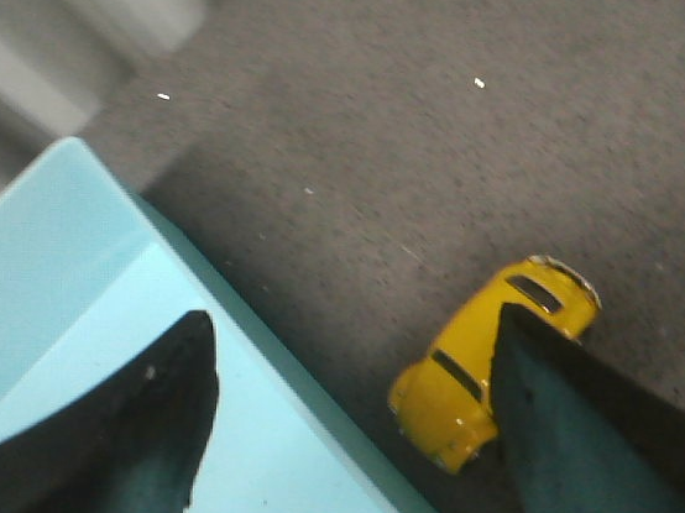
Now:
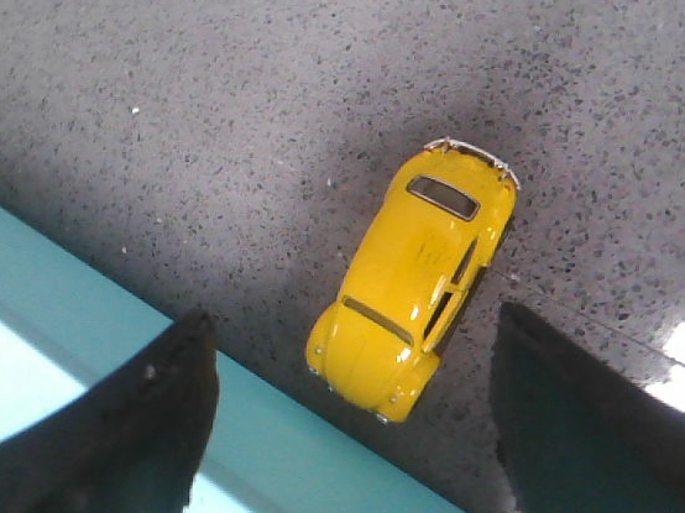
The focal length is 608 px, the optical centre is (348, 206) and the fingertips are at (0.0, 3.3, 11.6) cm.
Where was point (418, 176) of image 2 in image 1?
[518, 274]
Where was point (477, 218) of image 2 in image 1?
[559, 316]
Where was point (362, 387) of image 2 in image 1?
[429, 431]
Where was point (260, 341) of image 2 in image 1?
[351, 383]
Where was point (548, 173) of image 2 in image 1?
[627, 304]
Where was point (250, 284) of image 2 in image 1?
[356, 336]
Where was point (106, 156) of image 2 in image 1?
[276, 218]
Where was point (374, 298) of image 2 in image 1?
[460, 356]
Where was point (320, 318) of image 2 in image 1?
[408, 369]
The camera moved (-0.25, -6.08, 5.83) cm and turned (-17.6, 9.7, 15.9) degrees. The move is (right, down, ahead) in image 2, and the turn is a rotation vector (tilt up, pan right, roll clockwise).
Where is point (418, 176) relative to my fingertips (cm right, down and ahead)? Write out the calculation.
Same point in image 1: (518, 274)
Lens distortion: small
Without the rotation = (518, 274) rotated by (17.6, -9.7, -15.9) degrees = (400, 53)
Shift in y = 53 - 176 = -123 px
Pixels from centre = 53 - 206 = -153 px
Depth = (focal length · move down - pixels from centre · move ahead) / shift = (608 · (-6.08) - (-153) · 5.83) / (-123) = (-3696.64 - (-891.99)) / (-123) = -2804.65 / (-123) = 22.8 cm
Right of the camera = (x - centre x) · depth / focal length = (418 - 348) · 22.8 / 608 = 2.6 cm
Down from the camera = (y - centre y) · depth / focal length = (176 - 206) · 22.8 / 608 = -1.1 cm
Offset = (right, down, depth) - fingertips = (2.6, -1.1, 22.8) - (0.0, 3.3, 11.6) = (2.6, -4.4, 11.2) cm
Between the fingers? no
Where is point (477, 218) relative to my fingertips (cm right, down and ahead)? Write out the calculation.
Same point in image 1: (559, 316)
Lens distortion: small
Without the rotation = (559, 316) rotated by (17.6, -9.7, -15.9) degrees = (446, 83)
Shift in y = 83 - 218 = -135 px
Pixels from centre = 83 - 206 = -123 px
Depth = (focal length · move down - pixels from centre · move ahead) / shift = (608 · (-6.08) - (-123) · 5.83) / (-135) = (-3696.64 - (-717.09)) / (-135) = -2979.55 / (-135) = 22.1 cm
Right of the camera = (x - centre x) · depth / focal length = (477 - 348) · 22.1 / 608 = 4.7 cm
Down from the camera = (y - centre y) · depth / focal length = (218 - 206) · 22.1 / 608 = 0.4 cm
Offset = (right, down, depth) - fingertips = (4.7, 0.4, 22.1) - (0.0, 3.3, 11.6) = (4.7, -2.9, 10.5) cm
Between the fingers? no
